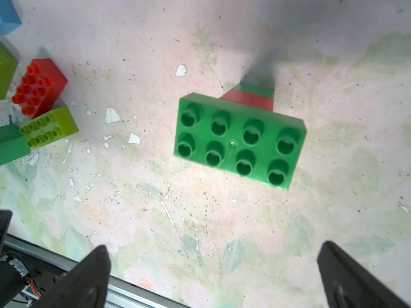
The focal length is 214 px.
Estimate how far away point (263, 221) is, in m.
0.226
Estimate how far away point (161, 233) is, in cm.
27.5
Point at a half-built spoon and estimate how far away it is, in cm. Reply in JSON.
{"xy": [239, 137], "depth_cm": 10.1}
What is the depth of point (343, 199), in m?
0.196
